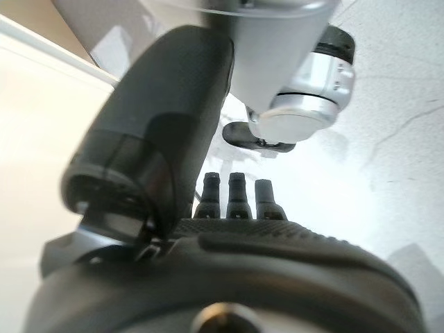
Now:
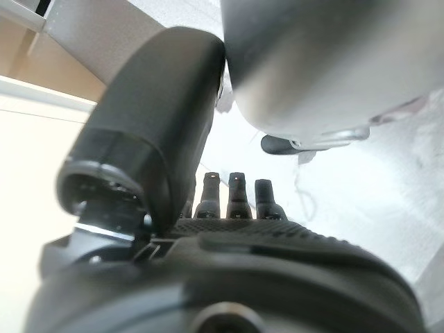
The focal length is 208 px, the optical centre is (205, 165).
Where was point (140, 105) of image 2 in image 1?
moved
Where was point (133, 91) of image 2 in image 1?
moved
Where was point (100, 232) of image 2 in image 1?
moved
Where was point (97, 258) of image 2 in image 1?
moved
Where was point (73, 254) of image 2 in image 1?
moved
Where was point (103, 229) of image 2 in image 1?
moved
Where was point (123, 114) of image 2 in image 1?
moved
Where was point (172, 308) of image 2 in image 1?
moved
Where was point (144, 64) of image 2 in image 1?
moved
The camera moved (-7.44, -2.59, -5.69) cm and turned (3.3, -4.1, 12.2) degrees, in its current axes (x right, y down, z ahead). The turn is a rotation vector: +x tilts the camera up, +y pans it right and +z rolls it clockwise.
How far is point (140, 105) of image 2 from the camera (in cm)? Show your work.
In image 1: it moved, so can't triangulate
Depth: about 5.5 cm
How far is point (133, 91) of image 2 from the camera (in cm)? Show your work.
In image 1: it moved, so can't triangulate
Depth: about 5.7 cm
